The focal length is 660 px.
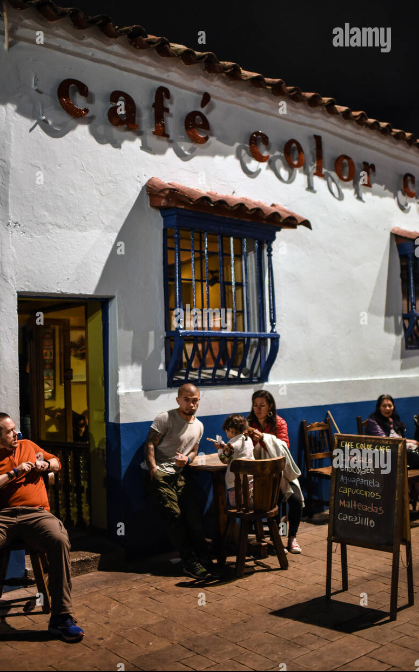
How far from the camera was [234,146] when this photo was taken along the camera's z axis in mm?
7335

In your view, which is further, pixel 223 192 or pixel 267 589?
pixel 223 192

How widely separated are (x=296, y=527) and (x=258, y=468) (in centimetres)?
128

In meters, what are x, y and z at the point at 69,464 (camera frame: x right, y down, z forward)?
(-1.44, 1.33, 6.73)

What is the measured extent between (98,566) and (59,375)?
6.71 feet

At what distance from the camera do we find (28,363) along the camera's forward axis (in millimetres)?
6859

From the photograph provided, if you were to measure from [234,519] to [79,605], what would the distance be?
1.59m

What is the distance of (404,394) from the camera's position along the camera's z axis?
9311mm

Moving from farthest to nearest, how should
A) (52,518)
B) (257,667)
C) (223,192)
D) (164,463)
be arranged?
(223,192)
(164,463)
(52,518)
(257,667)

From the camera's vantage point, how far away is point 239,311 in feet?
24.1

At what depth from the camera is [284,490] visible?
20.8ft

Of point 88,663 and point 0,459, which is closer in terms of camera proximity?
point 88,663

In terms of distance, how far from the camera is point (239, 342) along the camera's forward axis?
7293 millimetres

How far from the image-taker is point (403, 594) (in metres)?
5.12

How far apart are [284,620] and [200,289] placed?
366 cm

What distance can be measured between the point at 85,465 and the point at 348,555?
2.71 metres

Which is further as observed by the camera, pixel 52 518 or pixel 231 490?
pixel 231 490

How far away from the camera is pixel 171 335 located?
21.1 ft

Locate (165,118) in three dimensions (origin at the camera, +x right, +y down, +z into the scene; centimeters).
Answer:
(-45, -220, 666)

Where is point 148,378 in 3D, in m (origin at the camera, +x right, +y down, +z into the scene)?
(-0.59, 0.42, 6.35)

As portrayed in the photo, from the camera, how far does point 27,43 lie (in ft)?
18.6

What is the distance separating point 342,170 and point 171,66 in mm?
2941

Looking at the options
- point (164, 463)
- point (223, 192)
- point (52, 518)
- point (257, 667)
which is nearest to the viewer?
point (257, 667)
